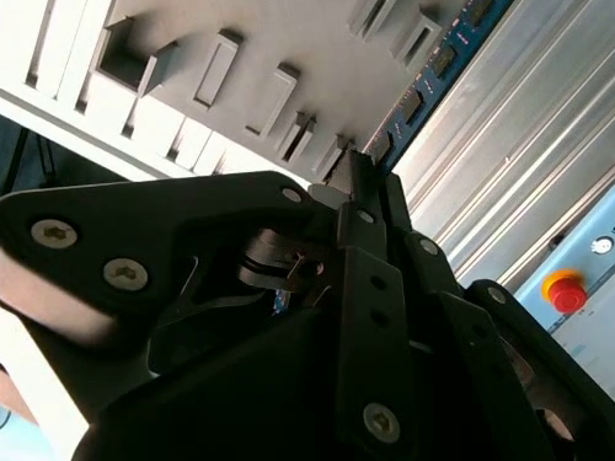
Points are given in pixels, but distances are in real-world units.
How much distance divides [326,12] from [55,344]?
0.313 meters

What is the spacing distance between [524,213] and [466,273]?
7.8 cm

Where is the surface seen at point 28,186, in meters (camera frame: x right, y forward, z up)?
(-0.717, 1.284, 0.115)

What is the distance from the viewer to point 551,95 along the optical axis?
35.4 cm

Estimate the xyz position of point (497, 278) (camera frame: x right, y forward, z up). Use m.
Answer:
(0.179, 0.451, -0.045)

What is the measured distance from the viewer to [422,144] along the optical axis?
38.5 centimetres

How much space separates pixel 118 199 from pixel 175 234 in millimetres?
12

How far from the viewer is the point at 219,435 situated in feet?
0.204

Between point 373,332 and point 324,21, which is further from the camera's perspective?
point 324,21

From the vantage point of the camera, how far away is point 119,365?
75 millimetres

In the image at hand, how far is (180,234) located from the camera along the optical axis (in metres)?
0.092

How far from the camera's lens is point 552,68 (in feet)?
1.126

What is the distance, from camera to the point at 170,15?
1.128ft

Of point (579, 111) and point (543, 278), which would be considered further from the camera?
point (543, 278)

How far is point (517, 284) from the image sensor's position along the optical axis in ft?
1.467

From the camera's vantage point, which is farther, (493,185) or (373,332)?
(493,185)

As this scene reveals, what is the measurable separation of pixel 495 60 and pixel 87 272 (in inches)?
13.57
